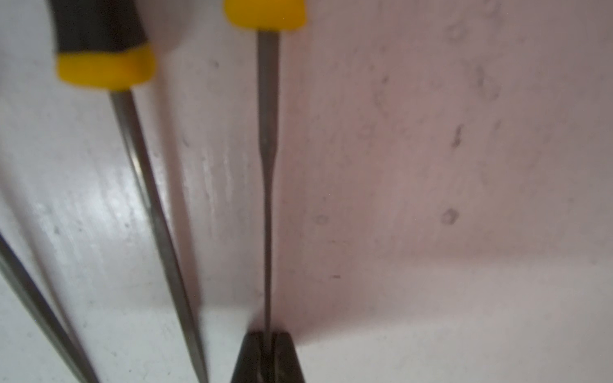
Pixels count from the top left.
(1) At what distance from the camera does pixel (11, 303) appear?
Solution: 7.6 centimetres
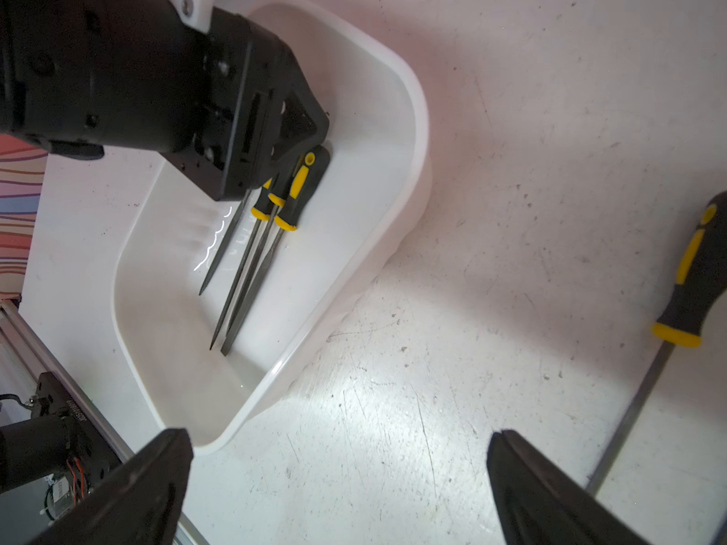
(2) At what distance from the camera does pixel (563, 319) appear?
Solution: 16.5 centimetres
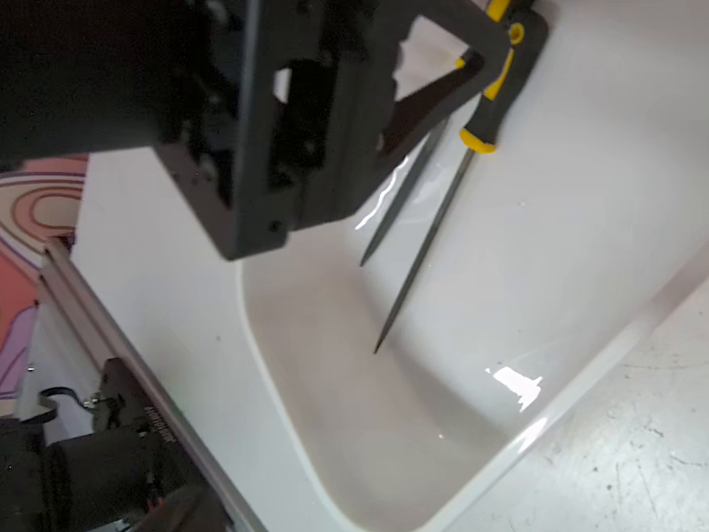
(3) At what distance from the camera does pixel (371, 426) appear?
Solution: 26.6 centimetres
